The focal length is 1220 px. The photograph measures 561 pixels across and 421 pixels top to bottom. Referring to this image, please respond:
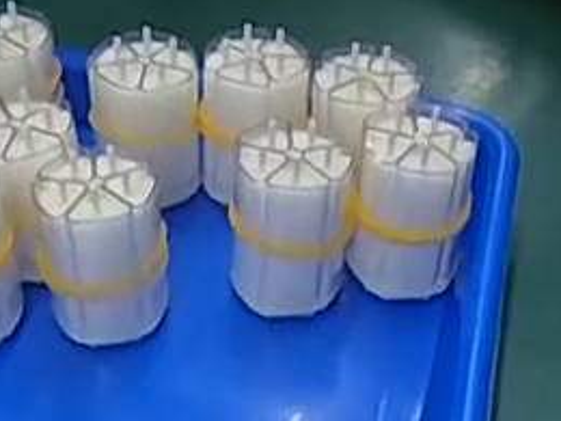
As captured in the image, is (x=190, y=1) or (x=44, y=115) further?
(x=190, y=1)

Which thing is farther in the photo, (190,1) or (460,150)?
(190,1)

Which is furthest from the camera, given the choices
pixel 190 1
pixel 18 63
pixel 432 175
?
pixel 190 1

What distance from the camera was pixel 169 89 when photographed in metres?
0.429

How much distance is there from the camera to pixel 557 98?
53.6cm

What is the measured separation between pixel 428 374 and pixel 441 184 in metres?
0.067

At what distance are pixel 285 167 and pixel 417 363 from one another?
0.084m

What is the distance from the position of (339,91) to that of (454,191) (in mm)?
58

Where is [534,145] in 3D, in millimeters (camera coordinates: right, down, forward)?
(109, -28, 520)

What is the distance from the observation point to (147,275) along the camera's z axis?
392 mm

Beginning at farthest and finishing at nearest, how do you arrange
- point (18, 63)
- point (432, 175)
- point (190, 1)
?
1. point (190, 1)
2. point (18, 63)
3. point (432, 175)

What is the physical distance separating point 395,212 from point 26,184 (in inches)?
4.77

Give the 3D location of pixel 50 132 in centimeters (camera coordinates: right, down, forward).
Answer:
(-7.7, -2.6, 40.8)

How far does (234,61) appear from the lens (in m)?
0.436

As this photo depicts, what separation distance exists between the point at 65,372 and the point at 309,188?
0.348 feet

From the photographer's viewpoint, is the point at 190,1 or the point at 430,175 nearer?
the point at 430,175

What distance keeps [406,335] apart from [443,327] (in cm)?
1.3

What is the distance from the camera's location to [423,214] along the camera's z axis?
0.403 meters

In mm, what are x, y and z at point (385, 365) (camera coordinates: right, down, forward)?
(36, 53, 416)

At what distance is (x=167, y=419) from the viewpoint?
1.296 feet

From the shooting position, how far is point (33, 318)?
421 millimetres

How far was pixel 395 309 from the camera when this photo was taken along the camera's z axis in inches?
16.88

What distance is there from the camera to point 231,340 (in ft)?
1.377
